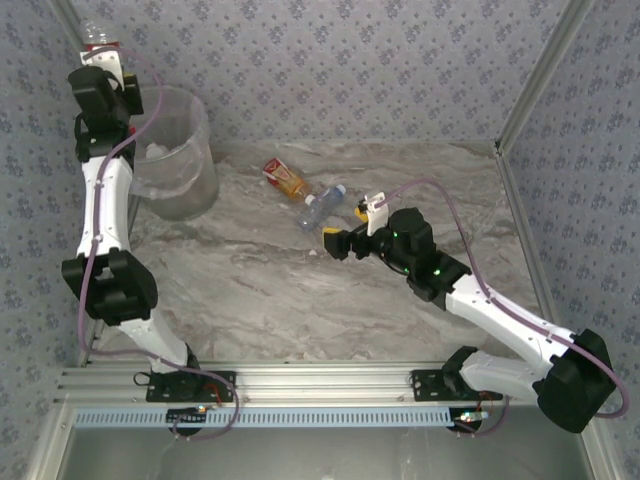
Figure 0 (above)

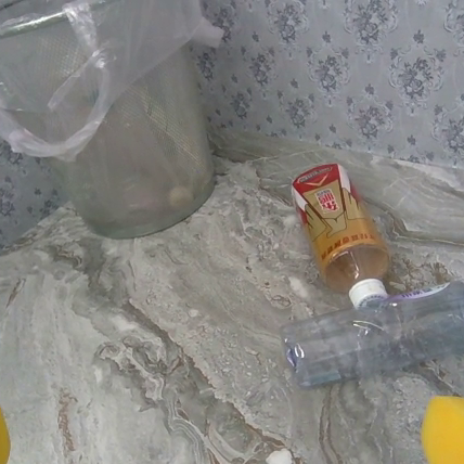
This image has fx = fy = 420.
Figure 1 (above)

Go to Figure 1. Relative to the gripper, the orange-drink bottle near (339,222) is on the right.
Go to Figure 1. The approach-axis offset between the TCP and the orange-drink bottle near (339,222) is 31.3 cm.
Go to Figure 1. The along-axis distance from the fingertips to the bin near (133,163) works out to 42.8 cm.
